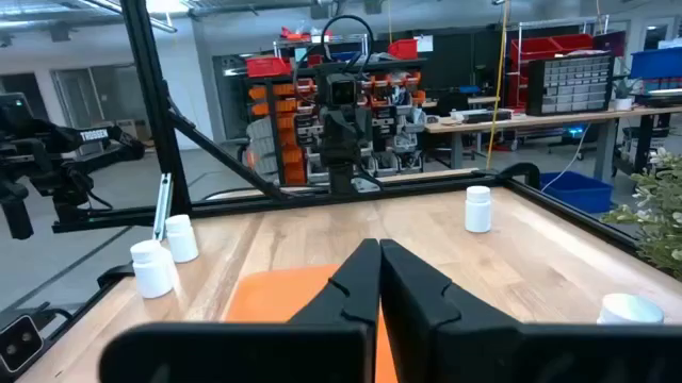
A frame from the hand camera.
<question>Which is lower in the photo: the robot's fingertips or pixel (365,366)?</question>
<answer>Pixel (365,366).</answer>
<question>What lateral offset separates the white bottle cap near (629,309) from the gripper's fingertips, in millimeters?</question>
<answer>Right by 210 mm.</answer>
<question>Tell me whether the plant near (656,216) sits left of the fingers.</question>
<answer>Nope.</answer>
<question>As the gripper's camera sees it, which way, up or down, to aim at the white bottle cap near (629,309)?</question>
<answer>Down.</answer>
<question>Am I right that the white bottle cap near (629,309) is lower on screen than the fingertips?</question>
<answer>Yep.</answer>
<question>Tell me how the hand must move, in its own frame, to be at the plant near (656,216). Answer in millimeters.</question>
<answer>Right by 220 mm, down by 48 mm, forward by 132 mm.</answer>
